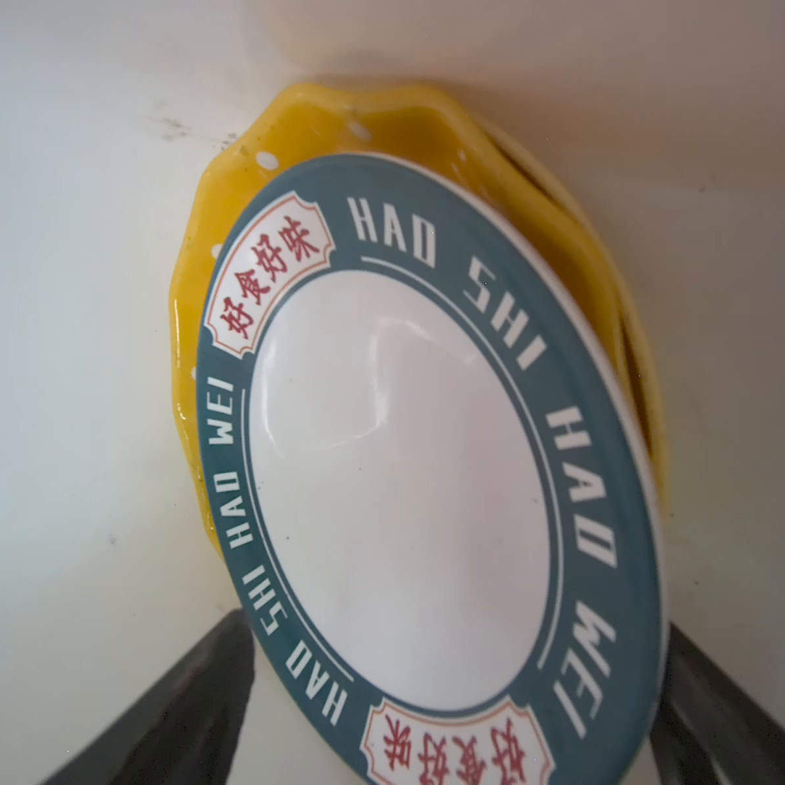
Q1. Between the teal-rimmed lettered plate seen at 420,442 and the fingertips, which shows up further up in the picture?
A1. The teal-rimmed lettered plate seen at 420,442.

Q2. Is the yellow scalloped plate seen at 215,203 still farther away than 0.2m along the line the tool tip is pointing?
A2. No.

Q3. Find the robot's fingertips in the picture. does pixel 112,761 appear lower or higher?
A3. Lower.

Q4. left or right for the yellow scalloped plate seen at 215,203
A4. Left.

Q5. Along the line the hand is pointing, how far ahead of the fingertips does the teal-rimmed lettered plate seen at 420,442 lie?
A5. Approx. 0.038m.

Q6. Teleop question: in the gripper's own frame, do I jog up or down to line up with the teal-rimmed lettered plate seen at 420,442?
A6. Up.

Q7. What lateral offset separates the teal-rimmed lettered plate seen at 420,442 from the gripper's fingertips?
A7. Left by 0.004m.

